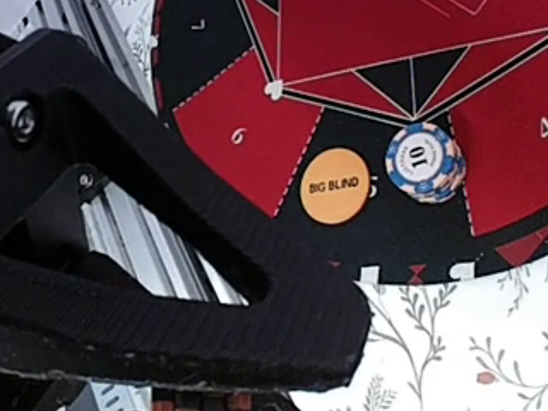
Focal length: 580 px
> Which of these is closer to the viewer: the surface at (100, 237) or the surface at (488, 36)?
surface at (488, 36)
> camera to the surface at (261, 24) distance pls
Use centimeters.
43.5
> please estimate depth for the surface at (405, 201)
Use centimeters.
34.5
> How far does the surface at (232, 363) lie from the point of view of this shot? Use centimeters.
7.2
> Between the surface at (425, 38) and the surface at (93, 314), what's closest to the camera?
surface at (93, 314)
